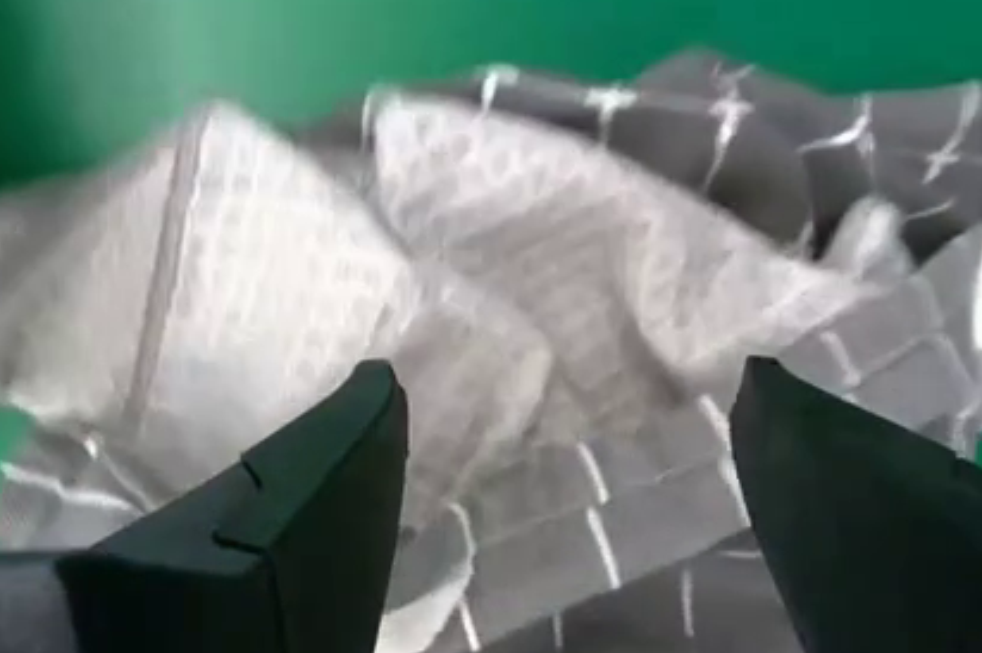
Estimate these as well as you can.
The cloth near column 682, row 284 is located 80 millimeters from the end effector's fingertips.
